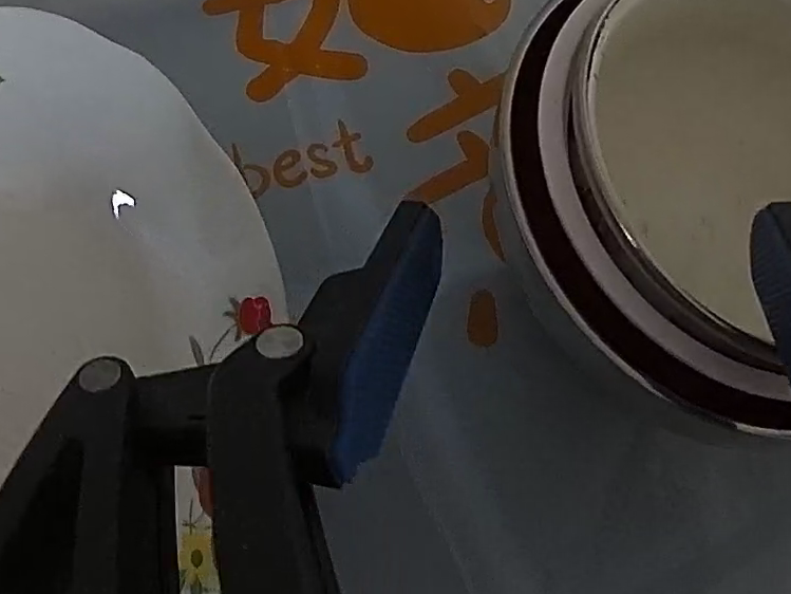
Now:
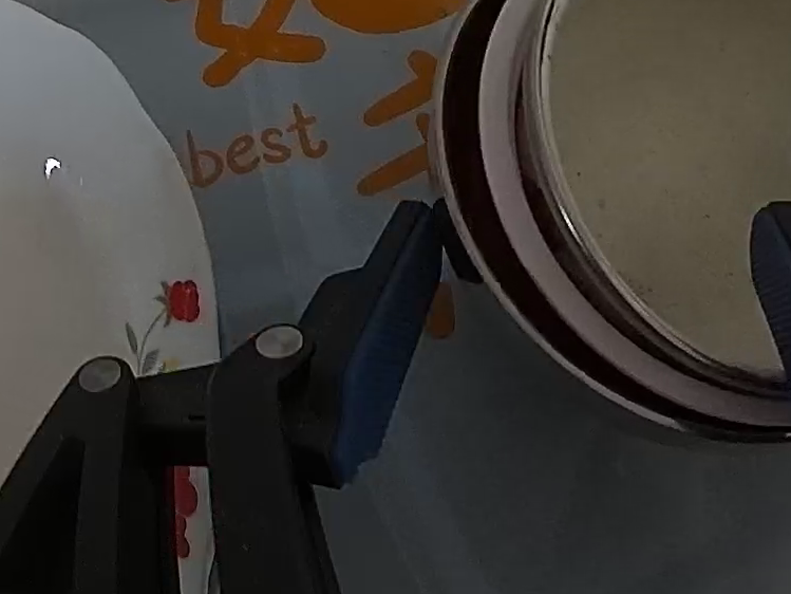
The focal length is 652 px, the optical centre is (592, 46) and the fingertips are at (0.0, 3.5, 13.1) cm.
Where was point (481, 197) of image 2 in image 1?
[547, 217]
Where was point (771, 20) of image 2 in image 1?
out of view
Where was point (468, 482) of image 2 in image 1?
[513, 481]
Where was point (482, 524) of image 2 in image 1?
[525, 520]
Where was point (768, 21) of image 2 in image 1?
out of view
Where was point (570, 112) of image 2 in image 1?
[614, 142]
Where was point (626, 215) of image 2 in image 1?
[668, 239]
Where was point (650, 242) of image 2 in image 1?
[690, 260]
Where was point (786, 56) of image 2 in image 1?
out of view
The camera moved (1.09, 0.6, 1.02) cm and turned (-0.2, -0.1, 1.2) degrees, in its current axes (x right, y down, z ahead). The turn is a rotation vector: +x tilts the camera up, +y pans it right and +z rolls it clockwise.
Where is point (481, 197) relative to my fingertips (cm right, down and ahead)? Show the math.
Same point in image 1: (547, 217)
Lens distortion: small
Corrected for the turn = (547, 217) rotated by (0.2, 0.1, -1.2) degrees = (552, 215)
Disparity in x = 552 − 481 = 71 px
Pixels from centre = 552 − 592 = -40 px
Depth = (focal length × move right − pixels from centre × move ahead) / disparity = (652 × 1.09 − (-40) × 1.02) / 71 = (710.68 − (-40.8)) / 71 = 751.48 / 71 = 10.6 cm
Right of the camera = (x − centre x) × depth / focal length = (481 − 592) × 10.6 / 652 = -1.8 cm
Down from the camera = (y − centre y) × depth / focal length = (197 − 46) × 10.6 / 652 = 2.5 cm
From the fingertips = (right, down, depth) − fingertips = (-1.8, 2.5, 10.6) − (0.0, 3.5, 13.1) = (-1.8, -1.0, -2.5) cm
Between the fingers? maybe
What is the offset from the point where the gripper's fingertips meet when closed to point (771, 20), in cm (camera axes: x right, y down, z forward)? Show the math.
Same point in image 1: out of view, so can't triangulate
Depth ≈ 16.1 cm
Right of the camera = (x − centre x) × depth / focal length = (771 − 592) × 16.1 / 652 = 4.4 cm
Down from the camera = (y − centre y) × depth / focal length = (20 − 46) × 16.1 / 652 = -0.6 cm
From the fingertips = (right, down, depth) − fingertips = (4.4, -0.6, 16.1) − (0.0, 3.5, 13.1) = (4.4, -4.1, 3.0) cm
Between the fingers? no
